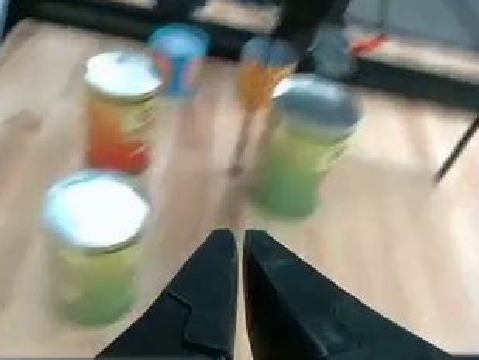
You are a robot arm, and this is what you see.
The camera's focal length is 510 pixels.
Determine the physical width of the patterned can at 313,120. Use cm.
Around 5.7 cm.

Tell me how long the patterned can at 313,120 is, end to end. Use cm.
Around 11.2 cm.

